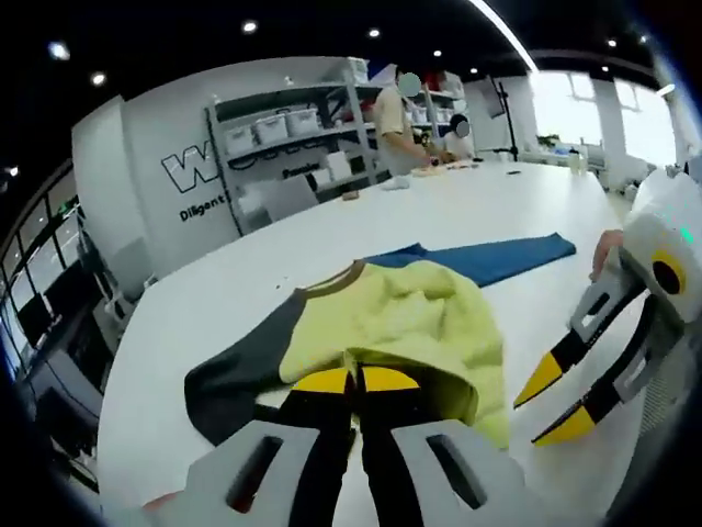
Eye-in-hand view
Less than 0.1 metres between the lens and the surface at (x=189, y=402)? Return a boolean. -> False
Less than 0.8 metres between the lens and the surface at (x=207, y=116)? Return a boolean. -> False
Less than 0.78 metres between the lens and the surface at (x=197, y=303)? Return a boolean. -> True
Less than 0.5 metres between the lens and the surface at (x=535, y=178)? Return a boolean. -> False
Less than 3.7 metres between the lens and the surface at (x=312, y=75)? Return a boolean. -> True
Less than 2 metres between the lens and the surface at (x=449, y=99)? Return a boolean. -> False
